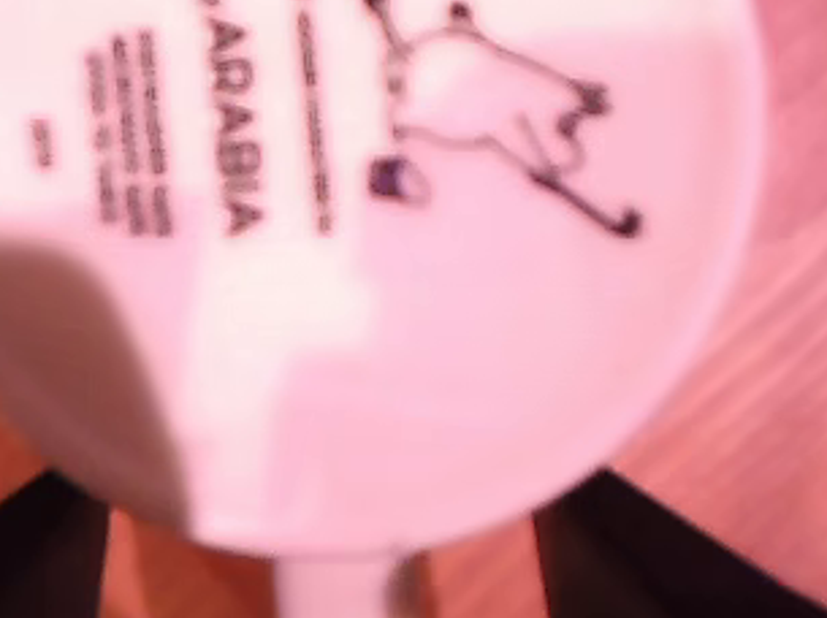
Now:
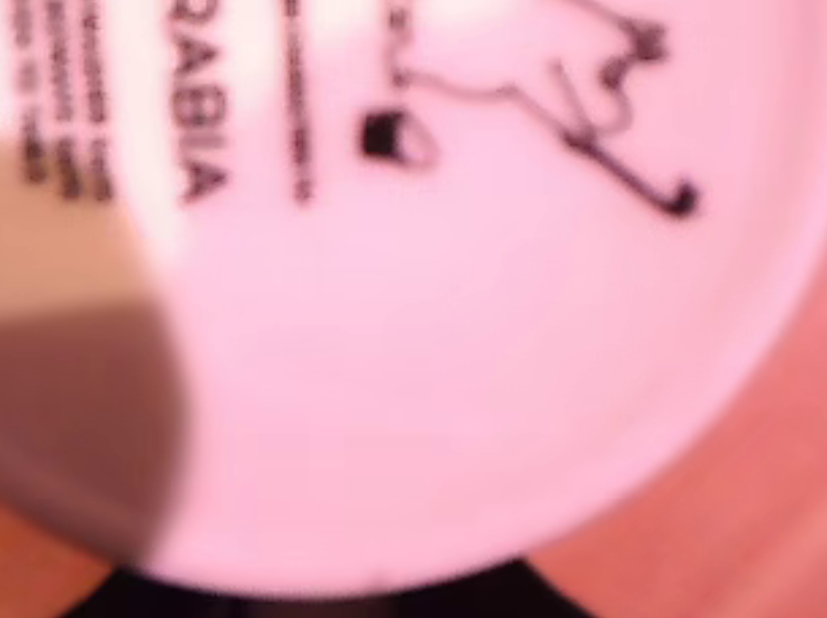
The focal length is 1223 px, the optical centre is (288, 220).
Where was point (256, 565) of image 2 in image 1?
moved
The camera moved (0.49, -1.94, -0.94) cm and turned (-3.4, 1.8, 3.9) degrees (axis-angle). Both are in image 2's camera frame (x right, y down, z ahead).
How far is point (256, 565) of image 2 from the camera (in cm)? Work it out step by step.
Same point in image 1: it moved, so can't triangulate
Estimated depth ≈ 7.7 cm
